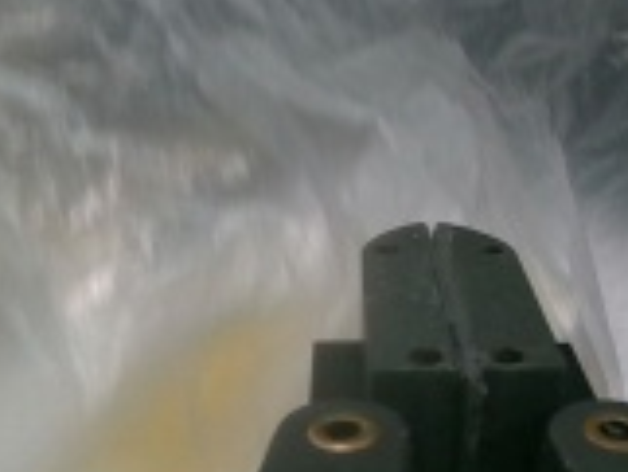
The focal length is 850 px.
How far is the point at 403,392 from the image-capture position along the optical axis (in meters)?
0.08

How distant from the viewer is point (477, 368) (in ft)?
0.26

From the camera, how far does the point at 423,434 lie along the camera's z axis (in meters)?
0.08

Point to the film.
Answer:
[9,126]

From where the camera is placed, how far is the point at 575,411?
2.96 inches

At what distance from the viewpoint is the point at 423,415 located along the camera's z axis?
0.262ft

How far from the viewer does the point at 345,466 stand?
2.63 inches
